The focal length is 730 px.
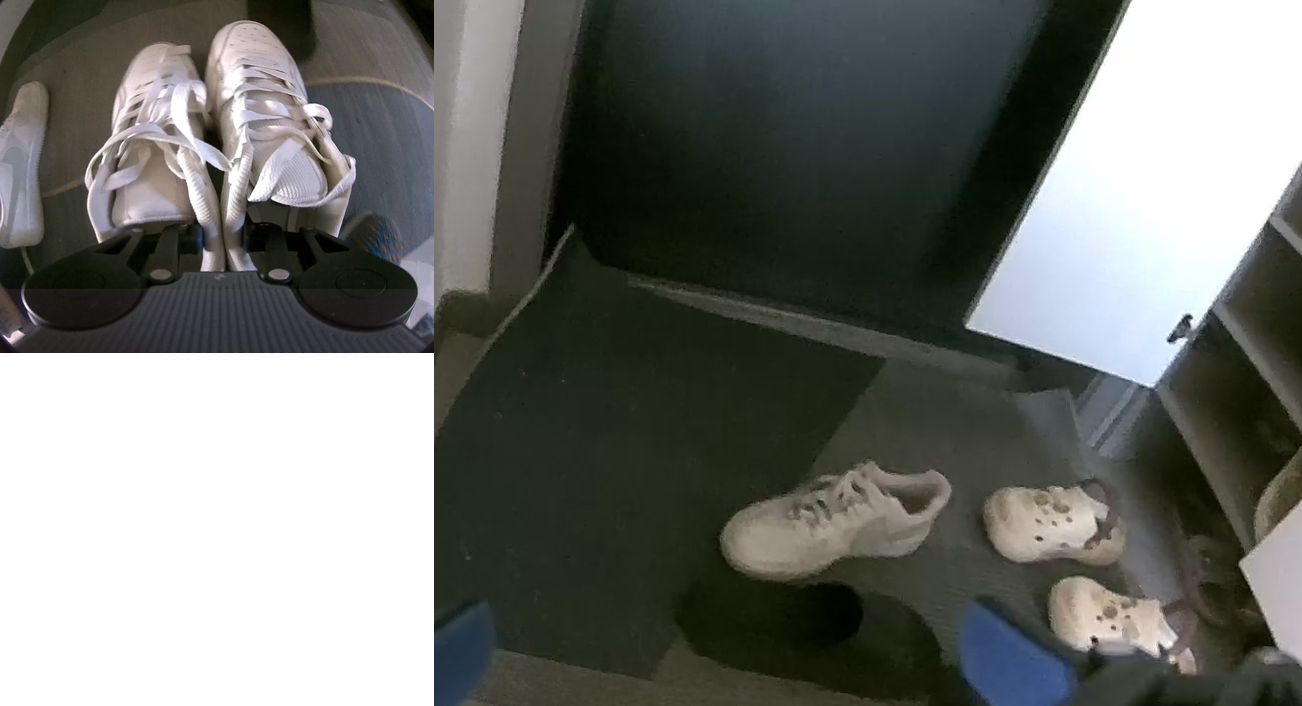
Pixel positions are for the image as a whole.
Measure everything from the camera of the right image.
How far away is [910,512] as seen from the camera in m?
0.864

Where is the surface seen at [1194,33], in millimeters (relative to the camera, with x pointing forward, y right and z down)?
(819, 444, -422)

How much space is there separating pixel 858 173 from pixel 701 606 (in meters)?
0.689

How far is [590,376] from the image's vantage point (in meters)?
0.885

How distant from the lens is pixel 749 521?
764 millimetres

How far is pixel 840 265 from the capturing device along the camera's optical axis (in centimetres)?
118.0

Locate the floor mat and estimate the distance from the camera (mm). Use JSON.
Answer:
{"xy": [582, 471], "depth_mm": 765}

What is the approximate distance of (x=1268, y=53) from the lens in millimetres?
838

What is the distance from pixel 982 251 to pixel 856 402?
0.356 m

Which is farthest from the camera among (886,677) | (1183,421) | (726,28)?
(1183,421)

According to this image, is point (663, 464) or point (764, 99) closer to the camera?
point (663, 464)

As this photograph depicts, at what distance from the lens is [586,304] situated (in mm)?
977

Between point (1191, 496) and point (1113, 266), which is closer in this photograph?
point (1113, 266)

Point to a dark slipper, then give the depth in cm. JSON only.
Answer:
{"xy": [788, 623], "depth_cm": 71.8}

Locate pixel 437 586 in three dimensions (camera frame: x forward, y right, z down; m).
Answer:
(0.579, -0.409, 0.221)

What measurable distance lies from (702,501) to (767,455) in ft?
0.422

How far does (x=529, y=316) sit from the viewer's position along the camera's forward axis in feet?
2.823

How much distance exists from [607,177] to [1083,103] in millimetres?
683

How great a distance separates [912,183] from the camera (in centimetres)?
112.1
